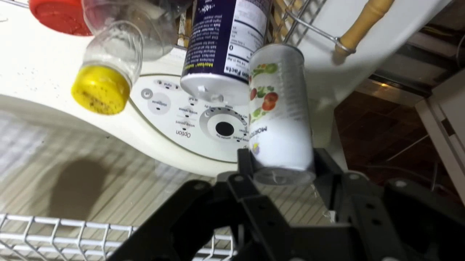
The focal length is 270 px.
how long is the container at (280, 141) actually, not in the image

Approx. 96 mm

How wide does the hand have to open to take the container at (280, 141)?

Approx. 38 mm

